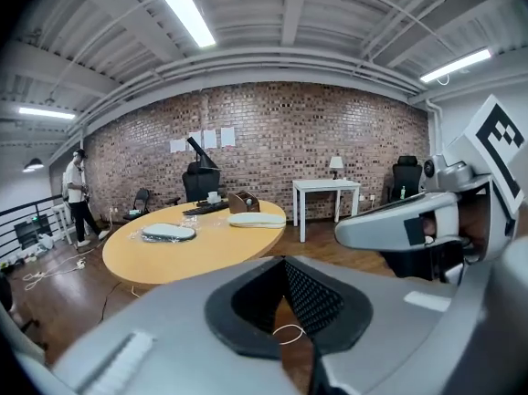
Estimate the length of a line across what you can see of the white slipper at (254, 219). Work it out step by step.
Actual size ≈ 27.0 cm
Edges: (227, 219), (285, 221)
Size in pixels = √((285 − 227)² + (221 − 219)²) = 58 px
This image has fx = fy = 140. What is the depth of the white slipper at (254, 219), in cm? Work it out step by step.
Distance = focal length × actual size ÷ size in pixels = 140 × 27.0 ÷ 58 = 65.2 cm
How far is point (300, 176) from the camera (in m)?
2.198
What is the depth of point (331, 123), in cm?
208.8
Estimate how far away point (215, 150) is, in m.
2.005
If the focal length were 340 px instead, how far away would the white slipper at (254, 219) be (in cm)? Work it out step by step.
Distance = focal length × actual size ÷ size in pixels = 340 × 27.0 ÷ 58 = 158.3 cm
